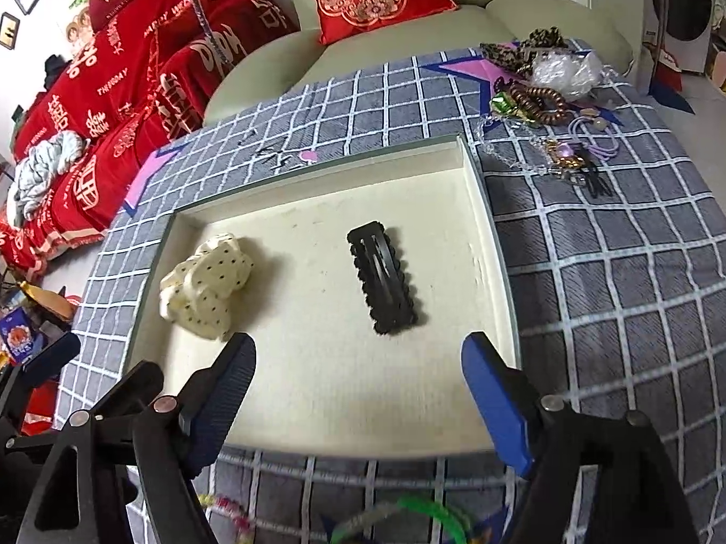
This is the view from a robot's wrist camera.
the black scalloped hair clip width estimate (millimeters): 29
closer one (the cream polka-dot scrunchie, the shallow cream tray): shallow cream tray
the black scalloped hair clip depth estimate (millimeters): 212
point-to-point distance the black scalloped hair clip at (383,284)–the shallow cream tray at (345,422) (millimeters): 91
